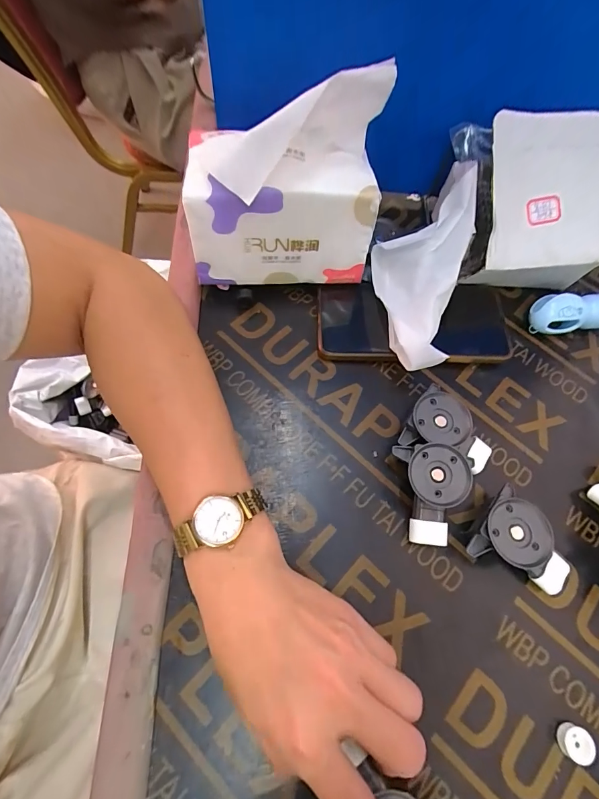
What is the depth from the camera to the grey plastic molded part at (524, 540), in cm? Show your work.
Opposite edges: (483, 519), (571, 570)
True span parallel to the image plane ≈ 6.8 cm
Apparent span = √((571 - 483)² + (570 - 519)²) = 102 px
Focal length ≈ 370 px
Distance = focal length · true span / apparent span = 370 · 6.8 / 102 = 24.7 cm
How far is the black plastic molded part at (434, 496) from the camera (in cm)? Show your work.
Opposite edges: (439, 444), (439, 546)
True span parallel to the image plane ≈ 7.2 cm
Apparent span = 546 - 444 = 102 px
Distance = focal length · true span / apparent span = 370 · 7.2 / 102 = 26.1 cm
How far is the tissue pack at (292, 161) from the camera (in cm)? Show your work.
Opposite edges: (337, 73), (336, 284)
True span parallel to the image plane ≈ 16.5 cm
Apparent span = √((337 - 336)² + (284 - 73)²) = 211 px
Distance = focal length · true span / apparent span = 370 · 16.5 / 211 = 28.9 cm
